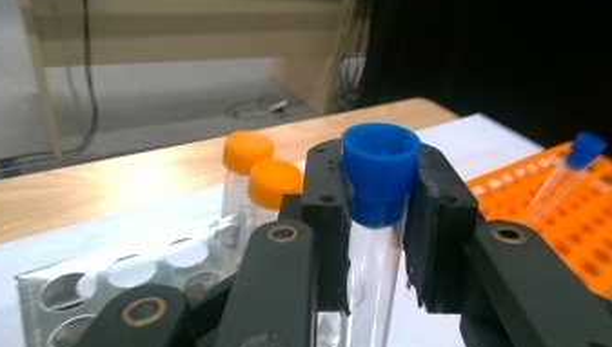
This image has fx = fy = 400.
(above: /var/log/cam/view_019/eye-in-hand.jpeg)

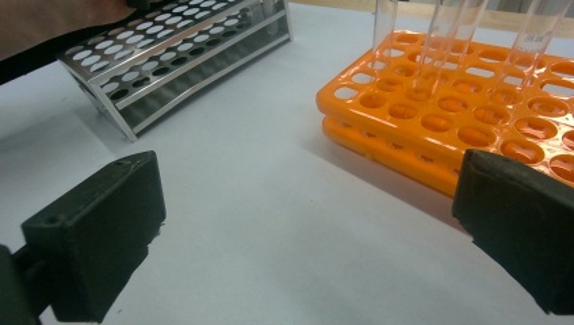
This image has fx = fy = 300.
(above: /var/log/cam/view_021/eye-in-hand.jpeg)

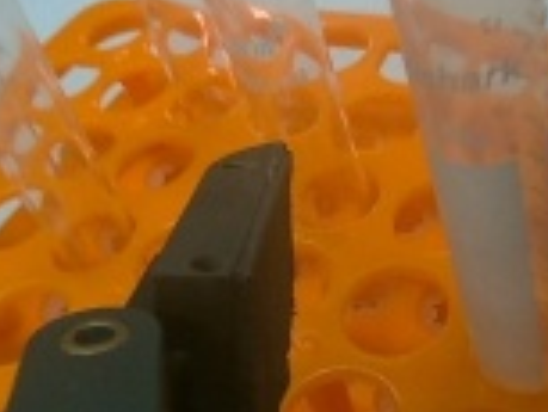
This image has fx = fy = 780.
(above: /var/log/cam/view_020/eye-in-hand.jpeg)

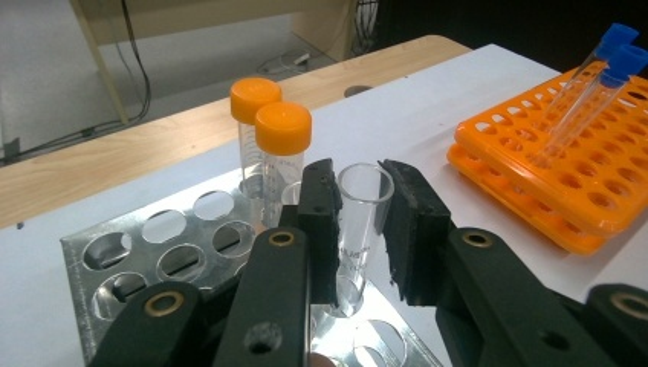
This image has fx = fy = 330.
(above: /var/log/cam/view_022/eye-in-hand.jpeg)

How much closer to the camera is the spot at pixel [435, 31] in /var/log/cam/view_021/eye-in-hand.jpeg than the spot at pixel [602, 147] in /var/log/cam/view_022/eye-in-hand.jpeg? 9.3 centimeters.
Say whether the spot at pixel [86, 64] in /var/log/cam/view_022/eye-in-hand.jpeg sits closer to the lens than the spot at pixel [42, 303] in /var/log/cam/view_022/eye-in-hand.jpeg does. No.
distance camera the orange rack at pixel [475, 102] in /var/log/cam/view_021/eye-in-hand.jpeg 18.6 centimeters.
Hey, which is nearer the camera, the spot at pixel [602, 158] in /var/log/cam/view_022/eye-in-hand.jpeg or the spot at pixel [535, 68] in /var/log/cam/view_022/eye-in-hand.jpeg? The spot at pixel [602, 158] in /var/log/cam/view_022/eye-in-hand.jpeg.
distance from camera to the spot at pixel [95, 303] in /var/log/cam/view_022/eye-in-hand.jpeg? 12.3 centimeters.
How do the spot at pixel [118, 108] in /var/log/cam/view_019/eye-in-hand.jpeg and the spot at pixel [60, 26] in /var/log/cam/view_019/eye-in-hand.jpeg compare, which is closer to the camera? The spot at pixel [60, 26] in /var/log/cam/view_019/eye-in-hand.jpeg.
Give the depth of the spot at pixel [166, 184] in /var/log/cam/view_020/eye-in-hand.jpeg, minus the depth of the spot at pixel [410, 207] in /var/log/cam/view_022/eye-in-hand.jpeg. 9.1 centimeters.
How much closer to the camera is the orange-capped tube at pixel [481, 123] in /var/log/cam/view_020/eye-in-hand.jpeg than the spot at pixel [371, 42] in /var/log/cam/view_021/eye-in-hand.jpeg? 27.8 centimeters.
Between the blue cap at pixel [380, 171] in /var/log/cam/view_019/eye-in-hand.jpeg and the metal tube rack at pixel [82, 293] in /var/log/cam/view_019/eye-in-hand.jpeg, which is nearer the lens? The blue cap.
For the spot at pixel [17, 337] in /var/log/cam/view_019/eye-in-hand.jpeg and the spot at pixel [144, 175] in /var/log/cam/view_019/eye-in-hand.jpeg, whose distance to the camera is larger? The spot at pixel [144, 175] in /var/log/cam/view_019/eye-in-hand.jpeg.
